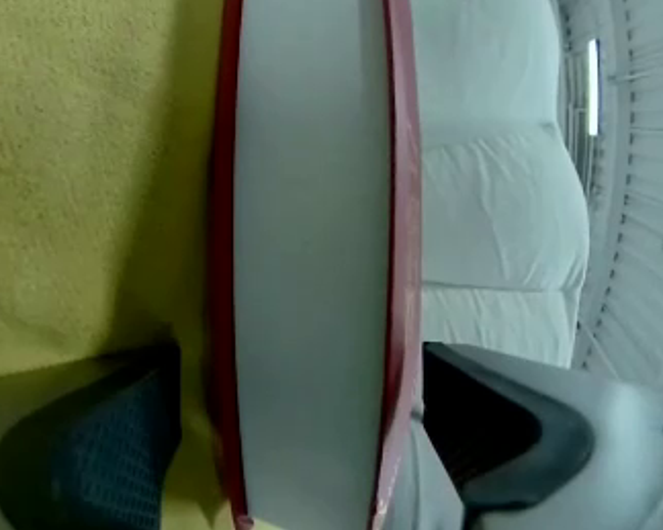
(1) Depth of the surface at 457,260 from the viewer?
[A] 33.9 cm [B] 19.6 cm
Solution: [A]
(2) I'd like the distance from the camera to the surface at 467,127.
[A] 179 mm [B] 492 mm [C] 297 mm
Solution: [C]
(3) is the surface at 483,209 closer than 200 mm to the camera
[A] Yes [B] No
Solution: [B]
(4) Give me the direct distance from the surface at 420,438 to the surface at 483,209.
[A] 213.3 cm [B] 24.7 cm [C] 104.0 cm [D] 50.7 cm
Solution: [B]
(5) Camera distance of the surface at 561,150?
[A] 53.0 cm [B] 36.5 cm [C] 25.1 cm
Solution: [B]
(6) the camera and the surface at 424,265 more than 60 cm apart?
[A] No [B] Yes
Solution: [A]
